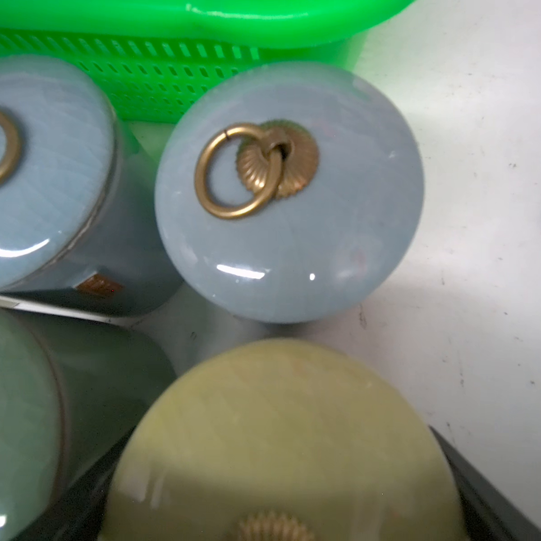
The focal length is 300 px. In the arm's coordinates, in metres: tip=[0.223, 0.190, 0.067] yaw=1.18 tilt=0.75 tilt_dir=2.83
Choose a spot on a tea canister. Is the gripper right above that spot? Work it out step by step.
Tea canister: pixel (285, 421)
Spot straight below the gripper: (280, 441)
Gap right in the image ≈ 0.004 m
Gap up in the image ≈ 0.011 m
Image right, in the arm's axes = (cos(yaw), sin(yaw)) = (cos(1.18), sin(1.18)) = (0.381, 0.925)
Image up, in the arm's axes = (-sin(yaw), cos(yaw)) = (-0.925, 0.381)
Move = gap right · image right + gap up · image up = 0.004 · (0.381, 0.925) + 0.011 · (-0.925, 0.381) = (-0.009, 0.008) m
Goal = tip + move = (0.223, 0.190) + (-0.009, 0.008) = (0.214, 0.198) m
Distance to move = √((-0.009)² + 0.008²) = 0.012 m
Lined up (within 0.02 m)? 0.012 < 0.02, so yes
